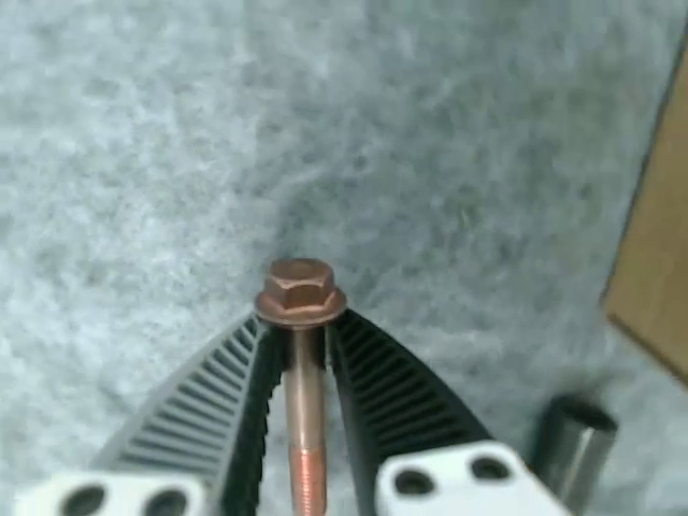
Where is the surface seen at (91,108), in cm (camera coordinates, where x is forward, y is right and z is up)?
(12.0, -6.2, 3.8)

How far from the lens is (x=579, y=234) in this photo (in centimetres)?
13.0

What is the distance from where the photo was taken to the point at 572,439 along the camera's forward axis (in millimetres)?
138

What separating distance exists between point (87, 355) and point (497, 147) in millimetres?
127

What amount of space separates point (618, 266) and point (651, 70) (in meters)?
0.049

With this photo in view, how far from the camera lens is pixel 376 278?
0.134 meters

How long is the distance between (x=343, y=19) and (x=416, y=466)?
98 millimetres

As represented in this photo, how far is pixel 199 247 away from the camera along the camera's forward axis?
0.131 meters

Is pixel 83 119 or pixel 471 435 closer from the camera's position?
pixel 471 435

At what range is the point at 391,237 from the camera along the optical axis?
0.130m

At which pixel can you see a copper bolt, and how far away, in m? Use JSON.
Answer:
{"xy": [299, 294], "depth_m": 0.110}

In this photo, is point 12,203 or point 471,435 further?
point 12,203

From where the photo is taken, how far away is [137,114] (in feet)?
0.396

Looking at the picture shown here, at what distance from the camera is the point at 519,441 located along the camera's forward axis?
0.490ft

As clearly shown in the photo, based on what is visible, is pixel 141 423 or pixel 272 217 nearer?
pixel 141 423

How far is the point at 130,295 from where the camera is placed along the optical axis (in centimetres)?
13.5

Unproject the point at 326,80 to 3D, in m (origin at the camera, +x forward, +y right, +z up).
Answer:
(0.119, -0.004, 0.044)

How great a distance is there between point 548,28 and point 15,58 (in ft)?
0.421
